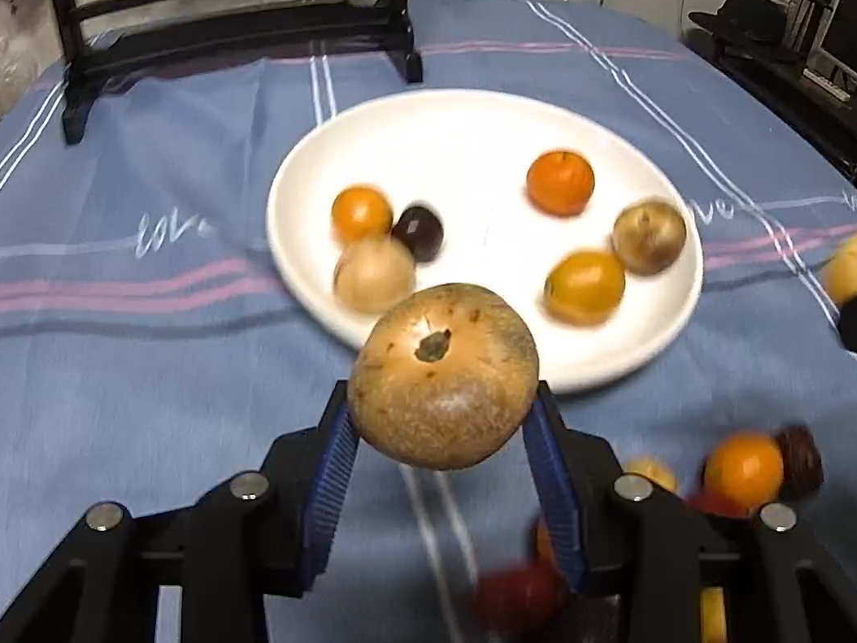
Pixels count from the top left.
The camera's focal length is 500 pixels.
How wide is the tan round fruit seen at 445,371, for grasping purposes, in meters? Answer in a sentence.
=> The width of the tan round fruit seen at 445,371 is 0.039 m.
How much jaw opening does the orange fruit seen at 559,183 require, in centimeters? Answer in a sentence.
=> The real-world width of the orange fruit seen at 559,183 is close to 4.2 cm.
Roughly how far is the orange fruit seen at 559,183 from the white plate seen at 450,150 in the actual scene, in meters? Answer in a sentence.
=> Taking depth into account, the orange fruit seen at 559,183 and the white plate seen at 450,150 are 0.089 m apart.
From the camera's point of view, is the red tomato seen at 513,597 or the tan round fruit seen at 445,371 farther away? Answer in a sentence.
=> Of the tan round fruit seen at 445,371 and the red tomato seen at 513,597, the one farther from the camera is the red tomato.
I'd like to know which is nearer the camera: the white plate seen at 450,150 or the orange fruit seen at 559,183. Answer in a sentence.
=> In the depth comparison of the white plate seen at 450,150 and the orange fruit seen at 559,183, the closer one is the orange fruit.
